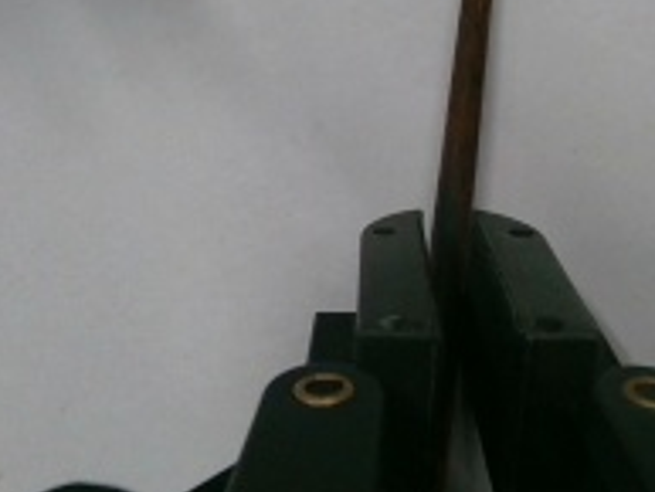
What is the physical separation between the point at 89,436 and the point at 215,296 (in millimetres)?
27

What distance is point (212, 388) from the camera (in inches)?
4.40

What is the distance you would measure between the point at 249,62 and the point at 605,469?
9.9cm

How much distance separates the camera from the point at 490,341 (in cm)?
8.0

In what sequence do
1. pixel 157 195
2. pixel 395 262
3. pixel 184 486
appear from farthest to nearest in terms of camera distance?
pixel 157 195 → pixel 184 486 → pixel 395 262

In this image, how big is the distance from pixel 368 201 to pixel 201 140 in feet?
0.105

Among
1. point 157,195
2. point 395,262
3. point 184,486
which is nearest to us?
point 395,262

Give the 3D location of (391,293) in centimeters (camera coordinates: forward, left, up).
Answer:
(7.8, -0.7, -0.5)

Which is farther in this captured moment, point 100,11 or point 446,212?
point 100,11

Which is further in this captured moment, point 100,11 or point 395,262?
point 100,11

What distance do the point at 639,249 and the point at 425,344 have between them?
5.7 cm

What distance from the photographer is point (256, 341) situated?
4.48 inches

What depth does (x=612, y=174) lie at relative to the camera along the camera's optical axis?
118 mm

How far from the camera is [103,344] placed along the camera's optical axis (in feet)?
0.383

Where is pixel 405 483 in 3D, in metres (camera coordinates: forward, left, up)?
(0.073, -0.008, -0.023)

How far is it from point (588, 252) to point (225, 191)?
0.197 ft

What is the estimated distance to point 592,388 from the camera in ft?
0.220

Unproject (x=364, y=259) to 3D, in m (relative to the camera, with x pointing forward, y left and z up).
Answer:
(0.086, -0.004, -0.002)

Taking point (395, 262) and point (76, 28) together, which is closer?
point (395, 262)

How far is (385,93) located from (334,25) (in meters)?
0.019

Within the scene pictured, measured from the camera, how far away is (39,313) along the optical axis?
12.0cm

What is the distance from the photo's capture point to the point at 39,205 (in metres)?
0.129

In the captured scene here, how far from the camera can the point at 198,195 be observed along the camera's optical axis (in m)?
0.126
